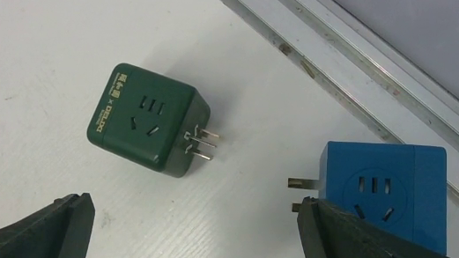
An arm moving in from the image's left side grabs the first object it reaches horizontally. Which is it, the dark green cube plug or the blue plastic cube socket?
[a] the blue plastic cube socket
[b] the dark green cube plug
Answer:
b
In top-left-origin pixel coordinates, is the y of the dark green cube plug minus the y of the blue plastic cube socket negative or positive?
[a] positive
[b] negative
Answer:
b
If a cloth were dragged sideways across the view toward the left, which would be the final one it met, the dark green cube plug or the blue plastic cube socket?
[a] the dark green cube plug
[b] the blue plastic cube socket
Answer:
a
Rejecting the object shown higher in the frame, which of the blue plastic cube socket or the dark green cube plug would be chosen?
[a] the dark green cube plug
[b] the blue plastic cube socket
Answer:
b
